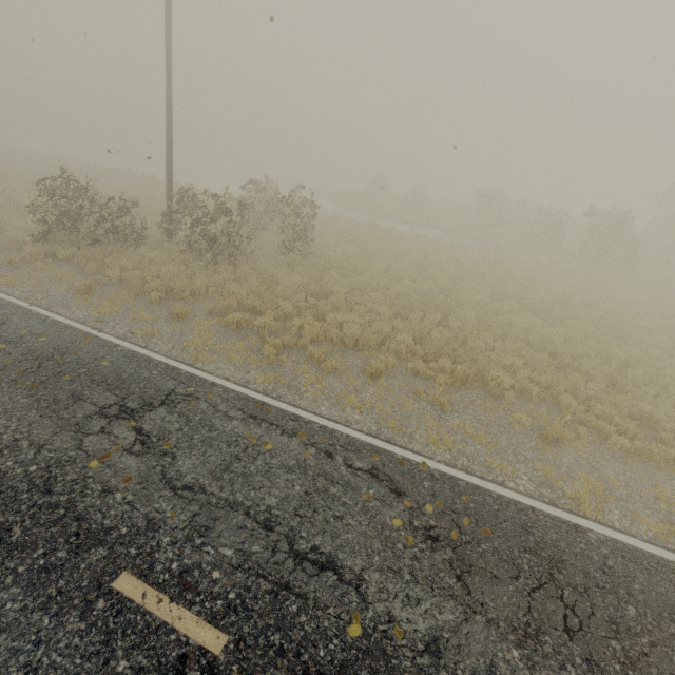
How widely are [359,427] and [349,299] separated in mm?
6461

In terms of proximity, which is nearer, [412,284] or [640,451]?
[640,451]

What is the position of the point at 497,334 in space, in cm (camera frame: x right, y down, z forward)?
(516, -9, 1089)

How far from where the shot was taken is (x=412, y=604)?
4.10 meters

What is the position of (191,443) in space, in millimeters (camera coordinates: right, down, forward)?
(-2506, 1818, 5789)

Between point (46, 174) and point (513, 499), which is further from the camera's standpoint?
point (46, 174)

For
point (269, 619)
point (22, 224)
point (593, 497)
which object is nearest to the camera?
point (269, 619)

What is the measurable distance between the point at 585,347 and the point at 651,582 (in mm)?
7737

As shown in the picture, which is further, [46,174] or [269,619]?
[46,174]

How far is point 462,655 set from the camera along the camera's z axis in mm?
3736

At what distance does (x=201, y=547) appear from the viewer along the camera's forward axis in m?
4.36

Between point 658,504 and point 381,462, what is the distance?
515 centimetres

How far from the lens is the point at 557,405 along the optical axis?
8.51 m

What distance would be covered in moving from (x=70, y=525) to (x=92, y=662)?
1.68 m

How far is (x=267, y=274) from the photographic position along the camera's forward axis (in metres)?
13.8

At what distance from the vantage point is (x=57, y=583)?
385 centimetres

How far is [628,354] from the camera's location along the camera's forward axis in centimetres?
1084

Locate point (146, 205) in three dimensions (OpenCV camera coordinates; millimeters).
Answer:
(-11220, -7758, 19781)

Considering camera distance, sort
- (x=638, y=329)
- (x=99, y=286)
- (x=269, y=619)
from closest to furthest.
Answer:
1. (x=269, y=619)
2. (x=99, y=286)
3. (x=638, y=329)

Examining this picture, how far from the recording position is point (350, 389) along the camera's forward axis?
313 inches

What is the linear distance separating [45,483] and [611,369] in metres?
13.1

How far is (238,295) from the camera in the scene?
10.8 metres
